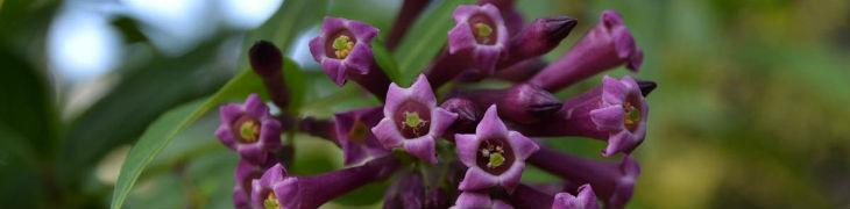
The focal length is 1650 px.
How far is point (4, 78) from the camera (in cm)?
30.8
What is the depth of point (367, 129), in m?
0.253
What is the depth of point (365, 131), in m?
0.254
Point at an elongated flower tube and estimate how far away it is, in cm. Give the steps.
Pixel: (601, 116)
Opposite edges: (516, 128), (647, 109)
Size in the image = √((647 − 516)² + (128 − 109)²) = 132 px
True size ≈ 1.9 cm
Distance from the camera = focal length × true size / size in the image = 1650 × 1.9 / 132 = 23.8 cm
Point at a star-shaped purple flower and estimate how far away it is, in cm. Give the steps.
Pixel: (413, 120)
Opposite edges: (410, 86), (419, 158)
Size in the image = √((419 − 410)² + (158 − 86)²) = 73 px
True size ≈ 1.0 cm
Distance from the camera = focal length × true size / size in the image = 1650 × 1.0 / 73 = 22.6 cm
